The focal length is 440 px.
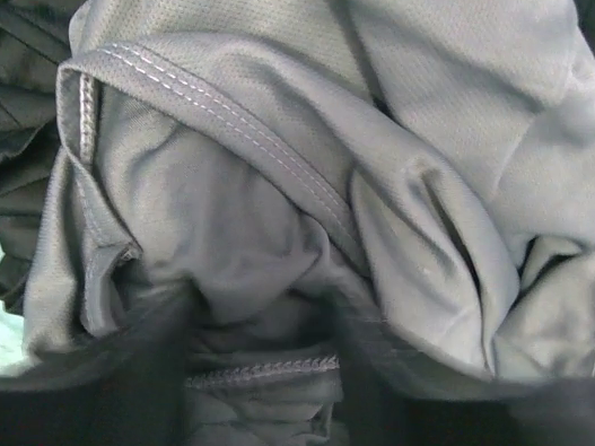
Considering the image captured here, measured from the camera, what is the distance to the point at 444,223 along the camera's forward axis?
14.4 centimetres

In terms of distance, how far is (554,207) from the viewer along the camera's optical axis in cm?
15.4

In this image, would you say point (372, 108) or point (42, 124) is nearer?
point (372, 108)

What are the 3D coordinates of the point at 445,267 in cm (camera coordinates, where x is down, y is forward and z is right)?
(1.5, 15.0, 5.0)

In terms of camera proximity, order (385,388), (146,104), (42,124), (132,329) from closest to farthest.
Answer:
(385,388), (132,329), (146,104), (42,124)

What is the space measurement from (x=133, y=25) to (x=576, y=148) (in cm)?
14.4

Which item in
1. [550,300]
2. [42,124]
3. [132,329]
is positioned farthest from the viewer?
[550,300]

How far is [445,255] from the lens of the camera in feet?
0.480

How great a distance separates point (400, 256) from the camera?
14.4 cm

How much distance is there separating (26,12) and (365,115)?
0.128 meters

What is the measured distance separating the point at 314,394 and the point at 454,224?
75 mm

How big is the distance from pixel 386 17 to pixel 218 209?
69 mm

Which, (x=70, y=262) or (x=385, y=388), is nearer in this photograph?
(x=385, y=388)

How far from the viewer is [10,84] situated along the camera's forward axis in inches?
6.16

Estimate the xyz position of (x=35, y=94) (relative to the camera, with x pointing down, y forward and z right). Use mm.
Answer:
(-46, 155, -94)

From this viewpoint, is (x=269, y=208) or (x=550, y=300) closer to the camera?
(x=269, y=208)

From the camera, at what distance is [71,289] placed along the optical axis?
12.7 centimetres

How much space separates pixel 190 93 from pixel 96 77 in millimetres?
25

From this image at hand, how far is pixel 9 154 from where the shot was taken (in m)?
0.142

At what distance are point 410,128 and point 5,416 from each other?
11.4 centimetres

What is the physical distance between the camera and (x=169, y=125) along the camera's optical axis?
0.126 m

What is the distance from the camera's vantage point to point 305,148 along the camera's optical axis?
131 millimetres

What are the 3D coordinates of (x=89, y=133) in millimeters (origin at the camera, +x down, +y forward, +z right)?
(-26, 127, -60)
